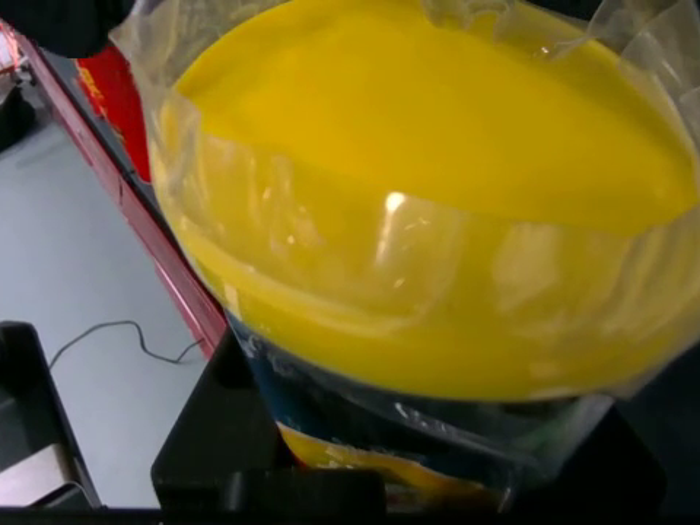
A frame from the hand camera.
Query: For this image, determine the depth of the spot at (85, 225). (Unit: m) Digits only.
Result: 1.89
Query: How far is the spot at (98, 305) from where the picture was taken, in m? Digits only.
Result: 1.61
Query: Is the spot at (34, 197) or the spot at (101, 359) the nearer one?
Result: spot at (101, 359)
